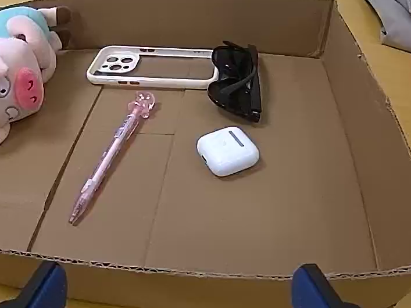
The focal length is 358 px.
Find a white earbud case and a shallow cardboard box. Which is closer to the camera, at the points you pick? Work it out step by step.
White earbud case: at (228, 150), depth ≈ 28.6 cm
Shallow cardboard box: at (381, 126), depth ≈ 24.3 cm
Depths: 24.3 < 28.6
Answer: shallow cardboard box
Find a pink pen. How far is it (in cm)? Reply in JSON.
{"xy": [113, 156], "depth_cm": 30.9}
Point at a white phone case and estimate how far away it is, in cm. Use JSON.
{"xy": [148, 68], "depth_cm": 41.3}
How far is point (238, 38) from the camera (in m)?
0.42
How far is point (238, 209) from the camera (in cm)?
27.0
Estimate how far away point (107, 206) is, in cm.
27.7
